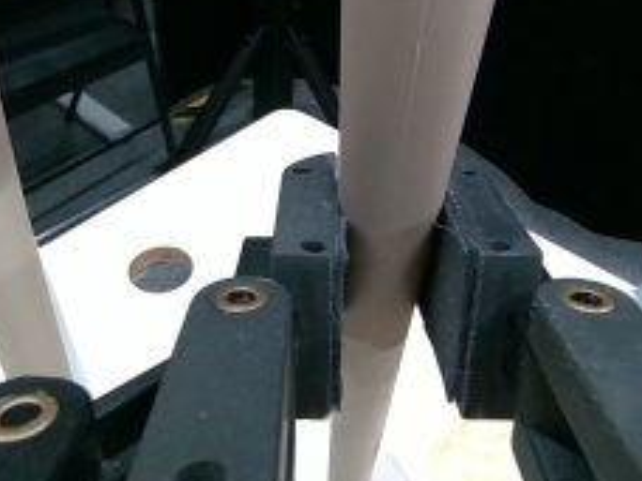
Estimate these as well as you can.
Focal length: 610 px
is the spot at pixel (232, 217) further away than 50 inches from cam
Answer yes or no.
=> No.
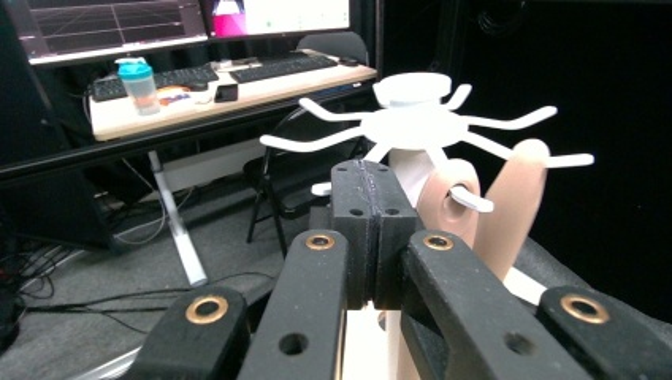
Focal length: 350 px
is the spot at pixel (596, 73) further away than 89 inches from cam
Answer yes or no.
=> No.
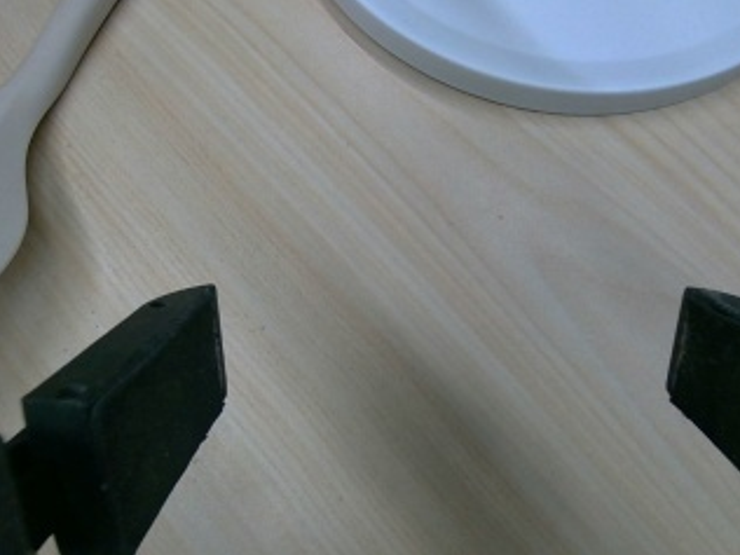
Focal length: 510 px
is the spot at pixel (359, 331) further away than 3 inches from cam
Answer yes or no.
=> Yes.
